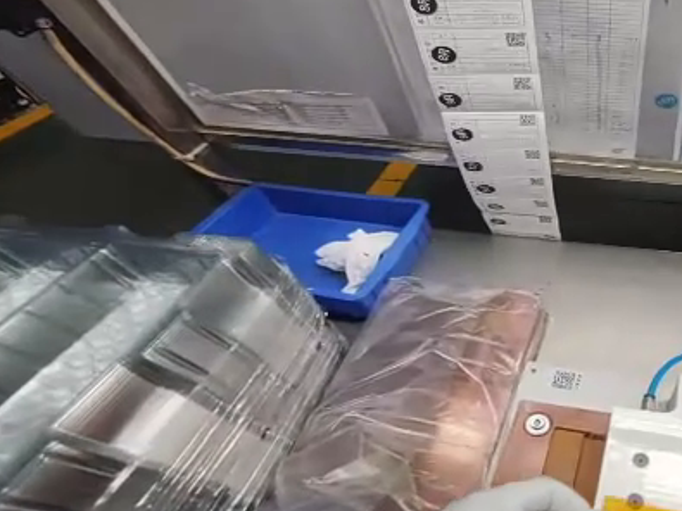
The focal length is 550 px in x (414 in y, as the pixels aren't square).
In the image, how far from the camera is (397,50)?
1.514ft

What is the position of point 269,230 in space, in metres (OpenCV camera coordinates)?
(-0.080, -0.044, 0.774)

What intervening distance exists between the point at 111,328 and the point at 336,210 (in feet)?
0.966

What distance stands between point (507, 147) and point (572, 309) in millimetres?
253

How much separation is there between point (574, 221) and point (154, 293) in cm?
146.5

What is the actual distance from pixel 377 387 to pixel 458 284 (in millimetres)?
153

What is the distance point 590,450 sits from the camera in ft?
1.333

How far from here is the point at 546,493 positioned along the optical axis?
33.1 cm

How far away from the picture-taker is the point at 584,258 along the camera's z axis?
25.61 inches

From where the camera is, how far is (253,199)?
2.599 feet

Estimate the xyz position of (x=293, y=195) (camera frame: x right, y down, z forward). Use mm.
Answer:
(-57, -102, 776)

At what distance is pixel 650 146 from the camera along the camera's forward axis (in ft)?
1.431

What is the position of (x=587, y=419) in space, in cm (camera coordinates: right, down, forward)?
(17.9, 17.2, 41.8)

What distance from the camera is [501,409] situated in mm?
498

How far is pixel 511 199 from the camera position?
0.578m

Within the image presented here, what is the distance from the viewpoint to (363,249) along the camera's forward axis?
63.8cm
